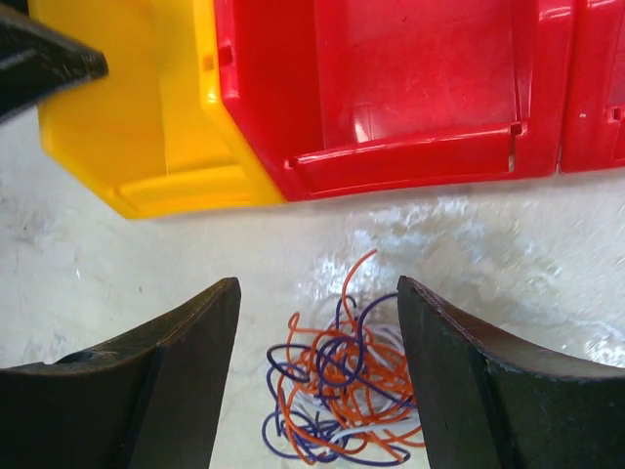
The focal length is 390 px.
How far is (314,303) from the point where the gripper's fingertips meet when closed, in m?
0.08

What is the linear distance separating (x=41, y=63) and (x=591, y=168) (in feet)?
0.83

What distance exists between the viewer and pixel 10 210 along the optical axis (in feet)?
1.17

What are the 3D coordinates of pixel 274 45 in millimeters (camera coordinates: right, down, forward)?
(-21, -89, 173)

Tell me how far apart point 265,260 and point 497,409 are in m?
0.19

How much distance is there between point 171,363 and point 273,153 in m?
0.12

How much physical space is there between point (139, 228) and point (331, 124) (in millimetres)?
169

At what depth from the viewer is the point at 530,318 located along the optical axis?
0.18 metres

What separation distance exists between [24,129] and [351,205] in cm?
31.8

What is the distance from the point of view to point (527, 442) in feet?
0.20

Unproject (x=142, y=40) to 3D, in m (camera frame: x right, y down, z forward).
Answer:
(-0.116, -0.130, 0.246)

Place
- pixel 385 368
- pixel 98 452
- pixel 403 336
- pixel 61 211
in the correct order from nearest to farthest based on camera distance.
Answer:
pixel 98 452, pixel 403 336, pixel 385 368, pixel 61 211

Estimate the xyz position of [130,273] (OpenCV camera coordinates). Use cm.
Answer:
(-14.6, 2.5, 29.3)

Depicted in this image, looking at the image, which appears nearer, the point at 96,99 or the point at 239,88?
the point at 239,88

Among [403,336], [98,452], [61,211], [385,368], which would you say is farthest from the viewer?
[61,211]

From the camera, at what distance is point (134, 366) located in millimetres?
67

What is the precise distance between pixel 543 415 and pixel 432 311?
0.176 ft

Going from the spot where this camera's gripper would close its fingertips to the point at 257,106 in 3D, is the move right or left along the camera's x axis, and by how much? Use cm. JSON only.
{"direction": "left", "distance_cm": 2.6}

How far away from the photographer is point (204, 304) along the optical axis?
0.11 m

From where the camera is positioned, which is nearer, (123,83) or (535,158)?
(535,158)

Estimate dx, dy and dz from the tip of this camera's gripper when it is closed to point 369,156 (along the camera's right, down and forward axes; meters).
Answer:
(0.023, -0.054, 0.017)

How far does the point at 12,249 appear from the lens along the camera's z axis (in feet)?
1.18

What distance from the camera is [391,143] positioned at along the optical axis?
15.8cm

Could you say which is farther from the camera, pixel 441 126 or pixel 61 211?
pixel 61 211

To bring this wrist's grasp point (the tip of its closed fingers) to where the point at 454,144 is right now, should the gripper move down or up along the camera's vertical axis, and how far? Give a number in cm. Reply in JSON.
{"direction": "up", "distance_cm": 5.5}

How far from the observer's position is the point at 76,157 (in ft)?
0.73

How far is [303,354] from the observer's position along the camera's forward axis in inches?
9.12
